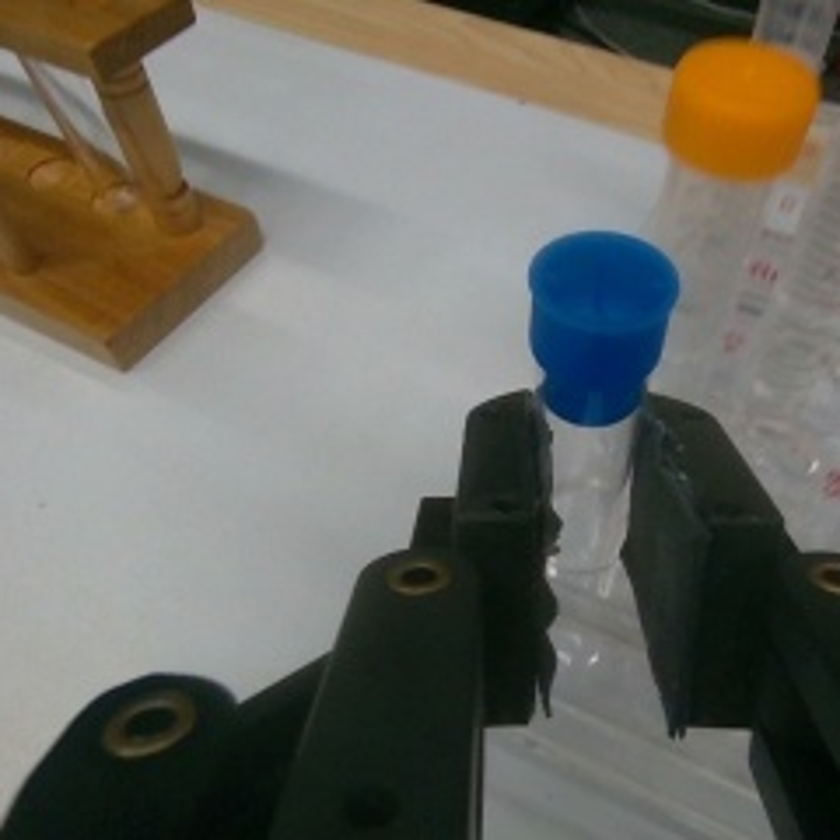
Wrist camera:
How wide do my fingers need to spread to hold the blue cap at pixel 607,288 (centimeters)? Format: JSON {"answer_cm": 1.2}
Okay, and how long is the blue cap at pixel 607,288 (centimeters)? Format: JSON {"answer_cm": 1.9}
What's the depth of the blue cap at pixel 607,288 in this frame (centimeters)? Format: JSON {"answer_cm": 6.9}
